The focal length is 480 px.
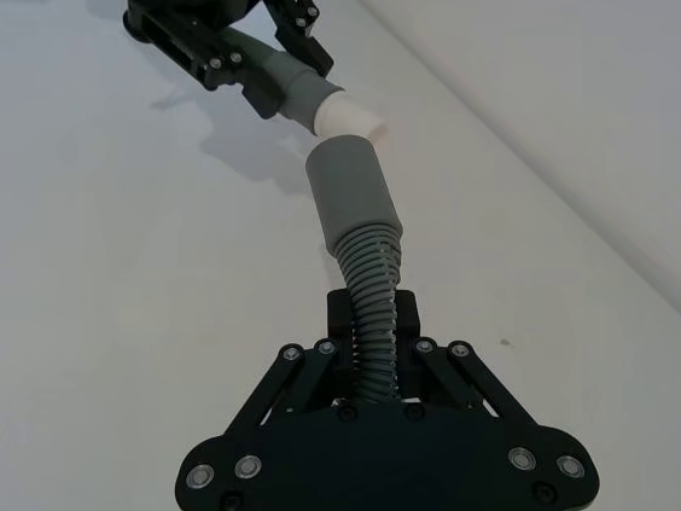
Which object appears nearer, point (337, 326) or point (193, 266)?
point (337, 326)

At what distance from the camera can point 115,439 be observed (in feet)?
0.68

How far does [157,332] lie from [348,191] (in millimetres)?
139

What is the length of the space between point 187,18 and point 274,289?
0.14 meters

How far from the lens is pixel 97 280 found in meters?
0.26

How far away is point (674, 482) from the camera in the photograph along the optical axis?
0.762 feet

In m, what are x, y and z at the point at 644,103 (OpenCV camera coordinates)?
(0.232, -0.116, 0.351)

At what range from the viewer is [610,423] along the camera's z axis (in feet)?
0.81

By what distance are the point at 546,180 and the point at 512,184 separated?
3.7 cm

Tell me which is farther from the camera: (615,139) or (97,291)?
(615,139)

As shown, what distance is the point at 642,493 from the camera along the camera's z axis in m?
0.23

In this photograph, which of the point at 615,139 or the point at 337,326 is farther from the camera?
the point at 615,139

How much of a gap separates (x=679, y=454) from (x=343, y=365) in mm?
212

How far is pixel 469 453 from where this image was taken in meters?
0.10

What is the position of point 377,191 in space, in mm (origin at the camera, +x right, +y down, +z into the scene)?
(13, -23, 170)

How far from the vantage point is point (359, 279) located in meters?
0.16

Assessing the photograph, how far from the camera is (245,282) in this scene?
0.903 ft

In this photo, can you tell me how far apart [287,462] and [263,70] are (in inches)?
6.50

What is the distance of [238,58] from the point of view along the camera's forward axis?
19.8 centimetres

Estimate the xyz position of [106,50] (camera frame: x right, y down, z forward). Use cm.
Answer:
(-20.2, -17.8, 41.0)

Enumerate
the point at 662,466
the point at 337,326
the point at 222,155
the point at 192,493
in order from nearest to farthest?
1. the point at 192,493
2. the point at 337,326
3. the point at 662,466
4. the point at 222,155

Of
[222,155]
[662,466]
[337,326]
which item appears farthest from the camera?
[222,155]

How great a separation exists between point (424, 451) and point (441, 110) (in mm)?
391
